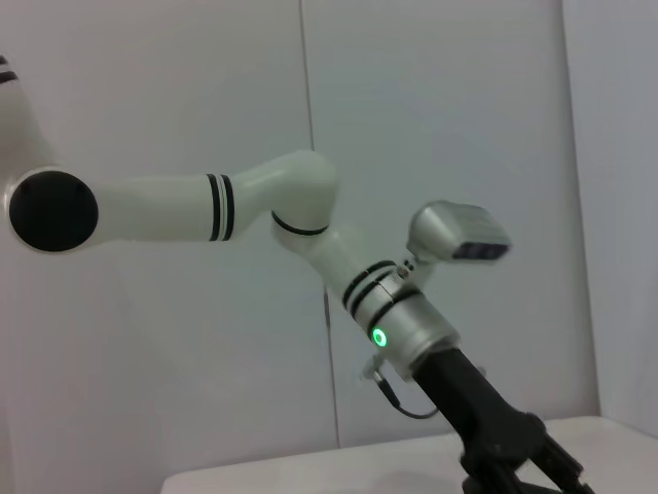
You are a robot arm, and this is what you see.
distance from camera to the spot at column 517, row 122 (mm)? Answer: It's 886mm away.
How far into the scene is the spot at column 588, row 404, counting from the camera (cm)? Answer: The camera is 92.2cm from the spot at column 588, row 404.
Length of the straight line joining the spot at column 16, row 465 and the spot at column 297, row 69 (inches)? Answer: Best guess: 23.8in.
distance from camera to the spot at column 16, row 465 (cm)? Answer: It's about 76.1cm away.
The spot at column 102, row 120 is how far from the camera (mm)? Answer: Roughly 771mm.
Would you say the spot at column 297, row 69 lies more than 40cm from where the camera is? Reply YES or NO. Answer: YES
